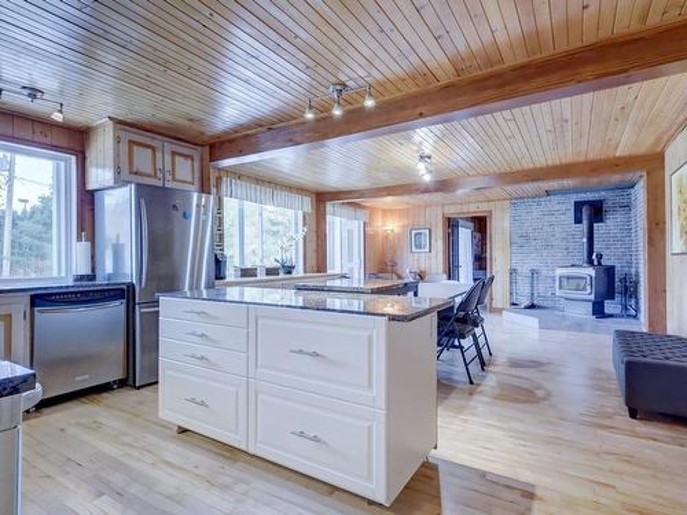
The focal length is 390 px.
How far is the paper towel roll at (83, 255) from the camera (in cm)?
360.9
